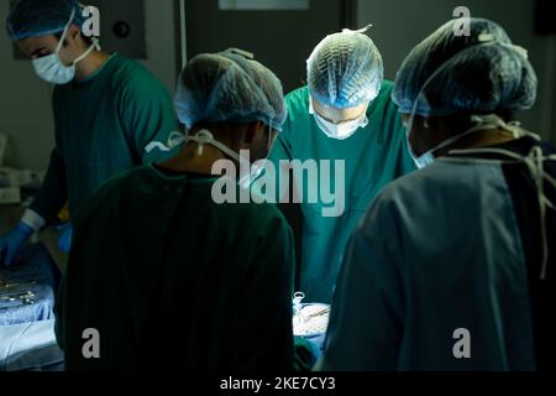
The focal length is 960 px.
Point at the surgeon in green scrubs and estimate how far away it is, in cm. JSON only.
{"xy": [188, 244], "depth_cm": 185.7}
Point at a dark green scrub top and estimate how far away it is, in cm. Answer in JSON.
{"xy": [103, 131], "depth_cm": 272.0}
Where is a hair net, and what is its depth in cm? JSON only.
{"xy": [466, 73], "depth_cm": 182.7}
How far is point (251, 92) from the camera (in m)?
1.988
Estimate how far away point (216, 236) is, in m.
1.846
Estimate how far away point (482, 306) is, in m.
1.745
